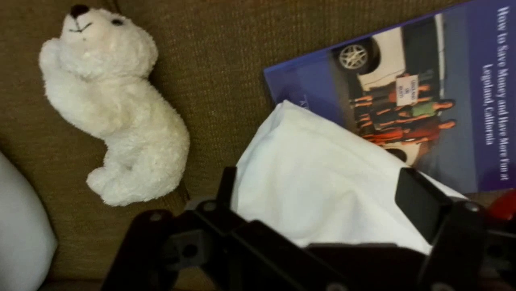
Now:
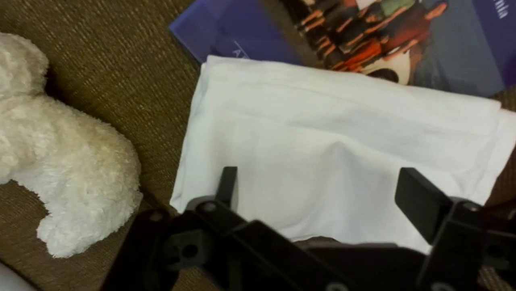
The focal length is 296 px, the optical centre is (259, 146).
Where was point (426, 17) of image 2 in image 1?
[439, 126]
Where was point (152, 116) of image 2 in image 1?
[217, 122]
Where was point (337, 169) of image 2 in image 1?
[345, 208]
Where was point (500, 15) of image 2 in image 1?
[487, 143]
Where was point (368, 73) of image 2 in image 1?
[387, 148]
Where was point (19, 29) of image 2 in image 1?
[149, 27]
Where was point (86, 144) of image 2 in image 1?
[166, 127]
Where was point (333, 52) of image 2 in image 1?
[369, 126]
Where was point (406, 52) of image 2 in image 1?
[418, 144]
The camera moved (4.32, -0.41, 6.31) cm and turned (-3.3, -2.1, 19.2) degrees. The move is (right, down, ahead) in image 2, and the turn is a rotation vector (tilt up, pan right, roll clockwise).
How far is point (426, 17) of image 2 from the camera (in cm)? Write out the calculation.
Match in image 1: (439, 126)
Lens distortion: small
Corrected for the turn = (439, 126) rotated by (3.3, 2.1, -19.2) degrees = (436, 46)
Disparity in y = 46 - 17 = 29 px
Pixels from centre = 46 - 146 = -100 px
Depth = (focal length * move down - pixels from centre * move ahead) / disparity = (296 * (-0.41) - (-100) * 6.31) / 29 = (-121.36 - (-631)) / 29 = 509.64 / 29 = 17.6 cm
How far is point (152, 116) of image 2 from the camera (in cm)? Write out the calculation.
Match in image 1: (217, 122)
Lens distortion: small
Corrected for the turn = (217, 122) rotated by (3.3, 2.1, -19.2) degrees = (219, 119)
Disparity in x = 219 - 152 = 67 px
Pixels from centre = 219 - 259 = -40 px
Depth = (focal length * move right - pixels from centre * move ahead) / disparity = (296 * 4.32 - (-40) * 6.31) / 67 = (1278.72 - (-252.4)) / 67 = 1531.12 / 67 = 22.9 cm
